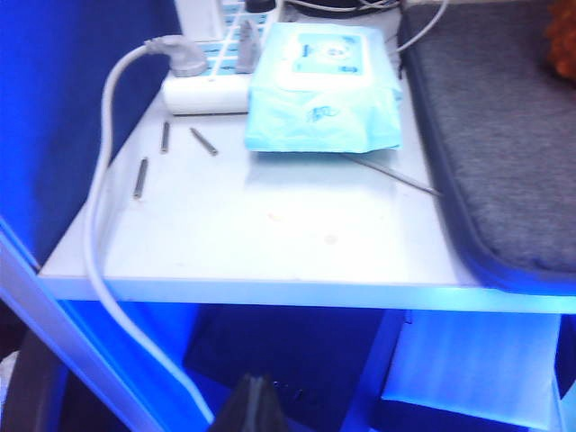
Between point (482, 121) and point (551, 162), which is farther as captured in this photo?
point (482, 121)

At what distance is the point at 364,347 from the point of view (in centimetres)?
49.1

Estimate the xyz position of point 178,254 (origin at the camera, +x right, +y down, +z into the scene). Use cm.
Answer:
(-7.8, 2.5, 27.2)

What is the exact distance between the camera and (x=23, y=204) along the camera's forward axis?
0.855ft

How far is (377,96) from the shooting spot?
0.297 m

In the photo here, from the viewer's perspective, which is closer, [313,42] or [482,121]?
[482,121]

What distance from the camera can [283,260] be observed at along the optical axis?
0.854 ft

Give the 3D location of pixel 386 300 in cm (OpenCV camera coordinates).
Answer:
(5.5, 5.0, 24.8)

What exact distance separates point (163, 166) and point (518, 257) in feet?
0.887

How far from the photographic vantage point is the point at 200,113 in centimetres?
39.4

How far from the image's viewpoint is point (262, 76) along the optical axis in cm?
32.3

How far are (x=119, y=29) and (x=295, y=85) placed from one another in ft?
0.588

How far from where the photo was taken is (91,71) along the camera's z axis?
0.327 meters

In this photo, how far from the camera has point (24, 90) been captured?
0.852 feet

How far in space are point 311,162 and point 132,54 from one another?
18.9 cm

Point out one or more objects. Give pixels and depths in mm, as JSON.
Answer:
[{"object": "bench", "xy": [298, 233], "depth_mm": 276}]

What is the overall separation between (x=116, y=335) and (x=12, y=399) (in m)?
0.098

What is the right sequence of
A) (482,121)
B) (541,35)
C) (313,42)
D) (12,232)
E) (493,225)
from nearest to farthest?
1. (493,225)
2. (12,232)
3. (482,121)
4. (313,42)
5. (541,35)
